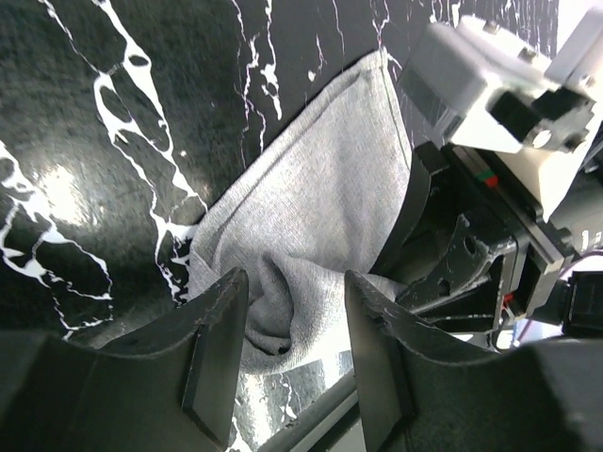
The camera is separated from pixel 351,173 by 237 millimetres.
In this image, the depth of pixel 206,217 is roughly 165 millimetres.
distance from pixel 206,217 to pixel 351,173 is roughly 108 millimetres
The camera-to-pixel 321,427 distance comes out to 258 millimetres.
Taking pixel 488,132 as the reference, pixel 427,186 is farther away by 60 millimetres.
